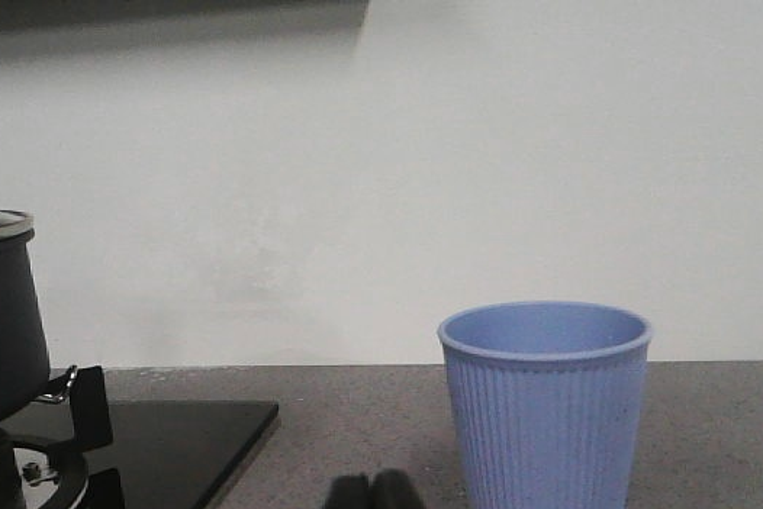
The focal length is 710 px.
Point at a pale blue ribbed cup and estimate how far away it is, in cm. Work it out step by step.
Location: (544, 441)
Opposite edges: (460, 450), (634, 450)
Size in the image = 634 - 460 = 174 px
True size: about 6.5 cm
Depth = focal length * true size / size in the image = 710 * 6.5 / 174 = 26.5 cm
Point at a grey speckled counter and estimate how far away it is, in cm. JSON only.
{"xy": [720, 479], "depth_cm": 37.3}
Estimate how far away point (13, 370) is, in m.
0.340
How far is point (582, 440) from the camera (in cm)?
25.5
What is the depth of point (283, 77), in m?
0.534
